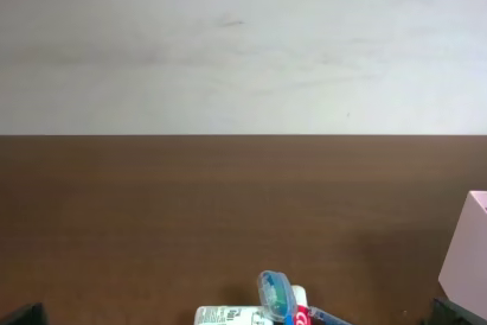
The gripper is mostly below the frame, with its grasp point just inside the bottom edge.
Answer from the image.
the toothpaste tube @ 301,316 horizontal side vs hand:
right
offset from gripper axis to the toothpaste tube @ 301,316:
right: 4.5 cm and down: 13.5 cm
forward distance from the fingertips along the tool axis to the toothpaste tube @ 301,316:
13.8 cm
